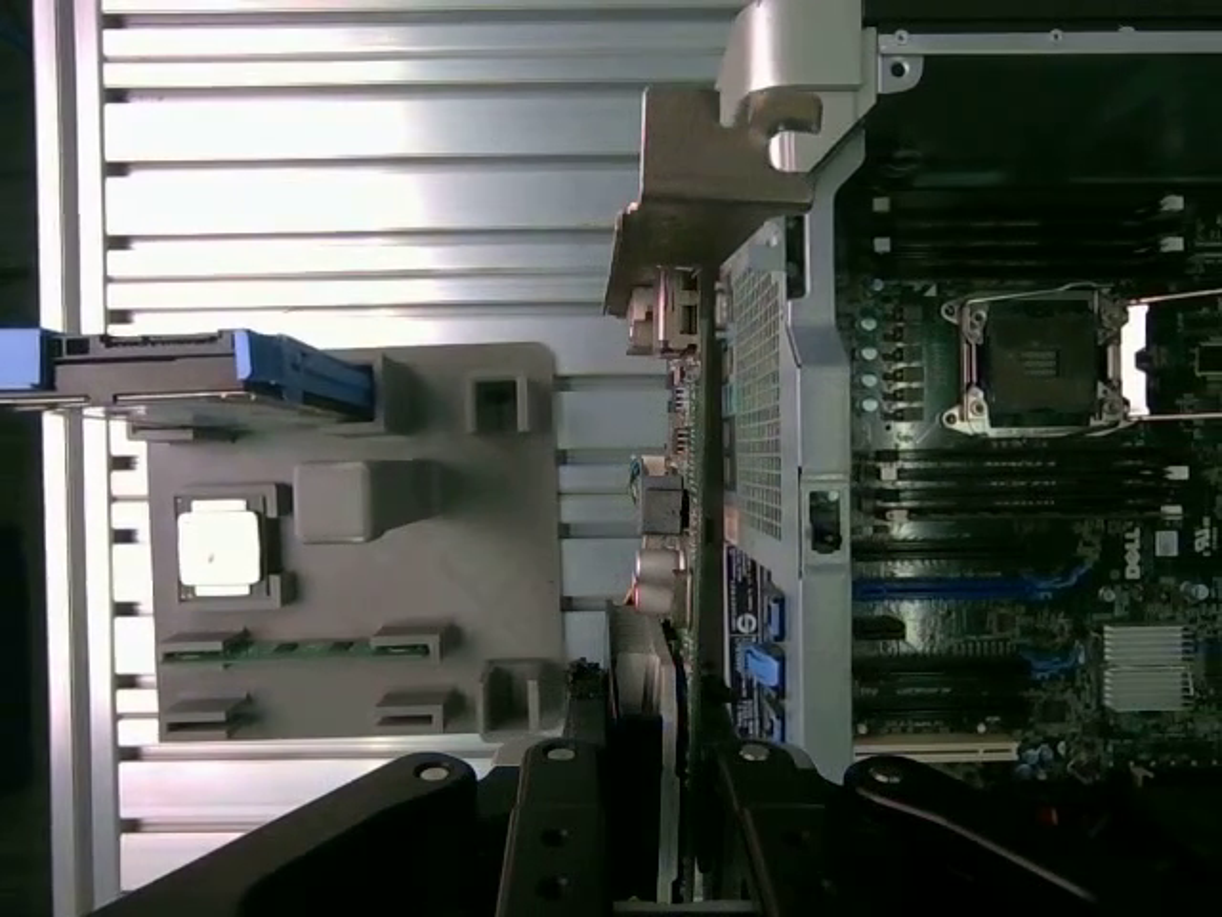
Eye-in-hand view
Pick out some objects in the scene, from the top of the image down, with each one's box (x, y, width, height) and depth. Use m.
- open computer chassis: [628, 31, 594, 808], 0.387 m
- computer motherboard: [724, 176, 498, 607], 0.386 m
- silver heat sink: [1104, 625, 87, 88], 0.383 m

